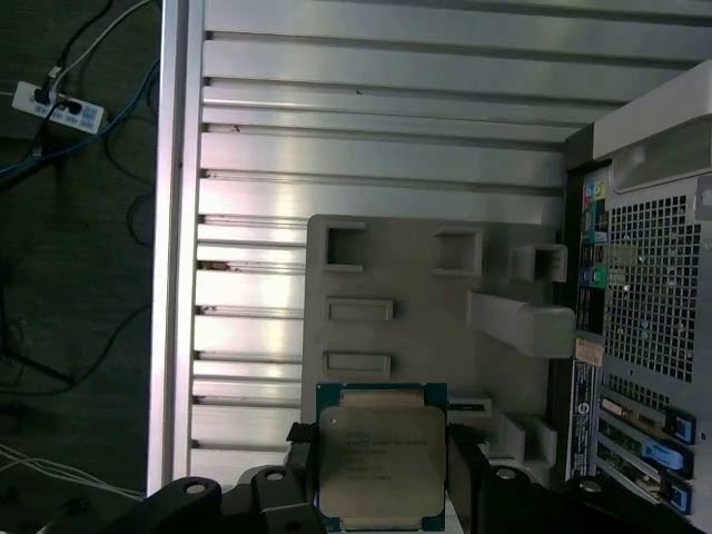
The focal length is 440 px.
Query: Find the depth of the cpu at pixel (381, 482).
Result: 14.3 cm.
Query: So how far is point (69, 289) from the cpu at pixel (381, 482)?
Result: 129.2 cm.
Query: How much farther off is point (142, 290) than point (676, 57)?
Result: 78.9 cm.
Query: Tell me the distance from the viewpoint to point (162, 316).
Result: 37.9 cm.
